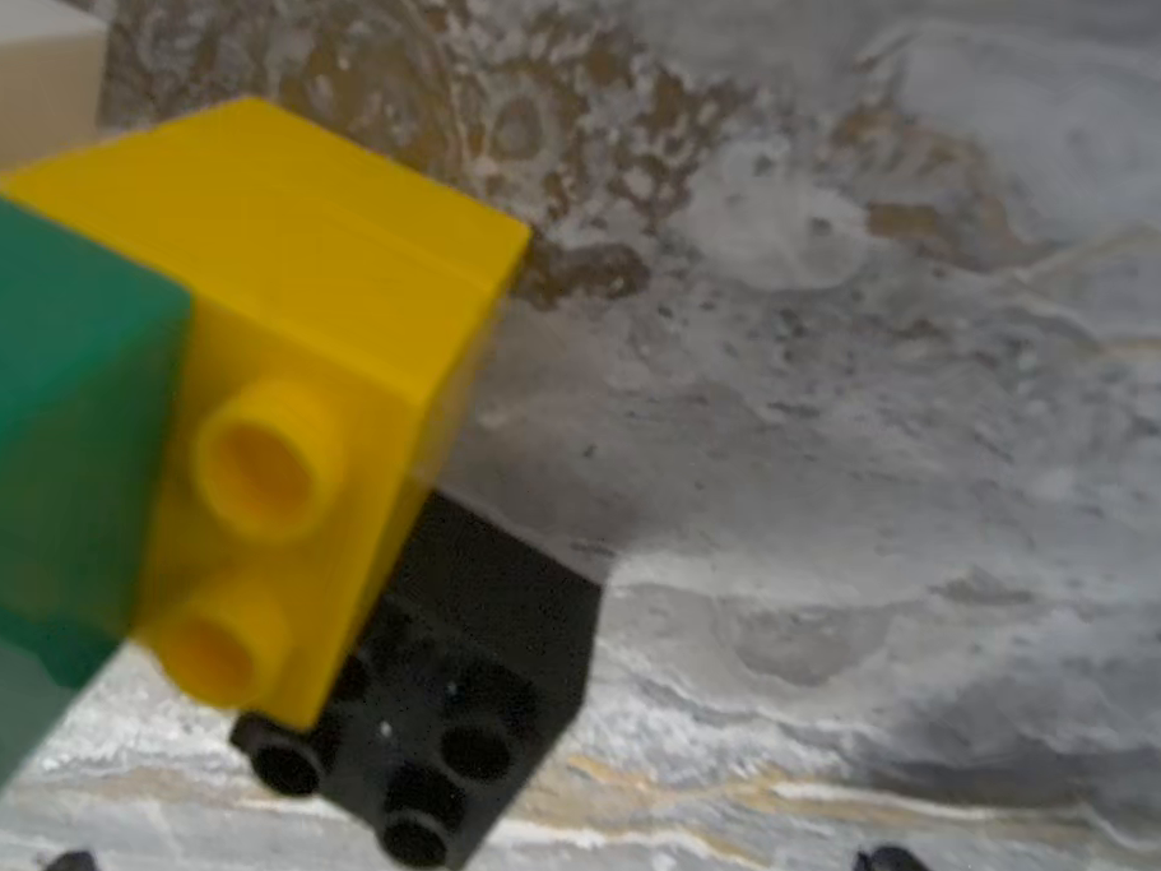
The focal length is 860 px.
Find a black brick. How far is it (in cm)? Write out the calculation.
Pixel: (444, 713)
Opposite edges: (339, 809), (533, 547)
Size in the image = sqrt((533 - 339)^2 + (809 - 547)^2) = 326 px
Real size: about 3.6 cm
Depth = focal length * real size / size in the image = 860 * 3.6 / 326 = 9.5 cm
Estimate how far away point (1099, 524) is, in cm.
8.6
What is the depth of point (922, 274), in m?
0.080
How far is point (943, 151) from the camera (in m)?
0.076
